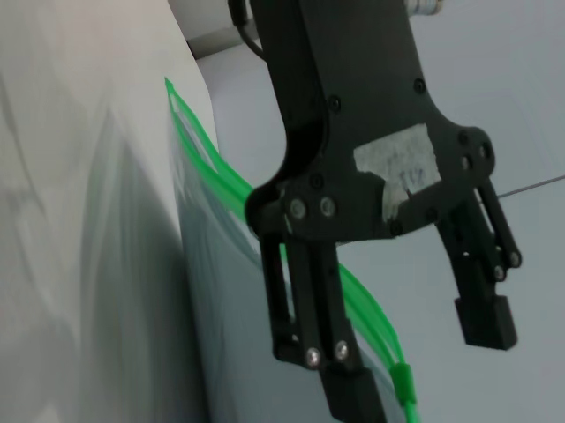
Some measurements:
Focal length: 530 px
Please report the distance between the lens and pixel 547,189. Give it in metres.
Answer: 0.524 metres
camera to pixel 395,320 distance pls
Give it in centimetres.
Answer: 48.5 centimetres
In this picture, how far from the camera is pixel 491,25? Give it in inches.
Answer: 26.3 inches
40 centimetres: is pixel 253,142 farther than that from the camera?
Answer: yes
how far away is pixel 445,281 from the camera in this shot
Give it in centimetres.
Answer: 49.2 centimetres
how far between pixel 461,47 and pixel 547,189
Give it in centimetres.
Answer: 23.1 centimetres
